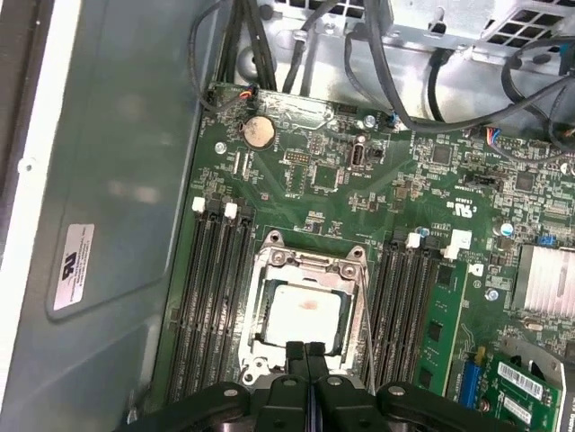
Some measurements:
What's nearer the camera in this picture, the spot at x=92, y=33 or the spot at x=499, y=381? The spot at x=92, y=33.
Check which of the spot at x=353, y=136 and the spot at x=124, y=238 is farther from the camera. The spot at x=353, y=136.
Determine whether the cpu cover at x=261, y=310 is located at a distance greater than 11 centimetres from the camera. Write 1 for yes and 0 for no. 1
